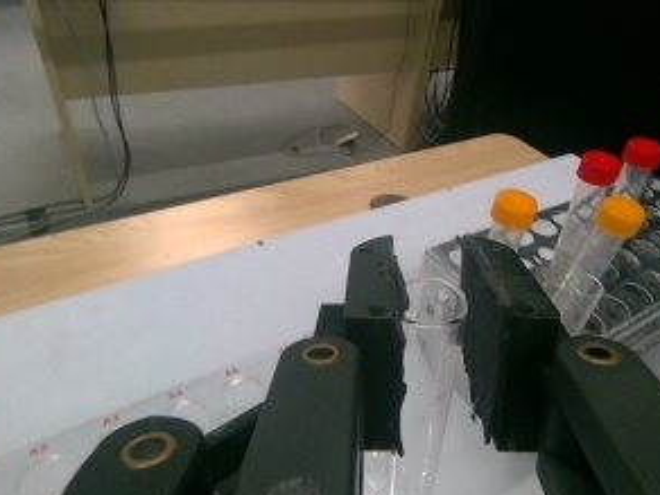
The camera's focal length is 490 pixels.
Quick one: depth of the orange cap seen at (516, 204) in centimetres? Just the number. 23.4
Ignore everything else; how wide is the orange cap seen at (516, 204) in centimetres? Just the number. 2.0
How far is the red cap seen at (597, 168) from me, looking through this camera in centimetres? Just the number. 26.1
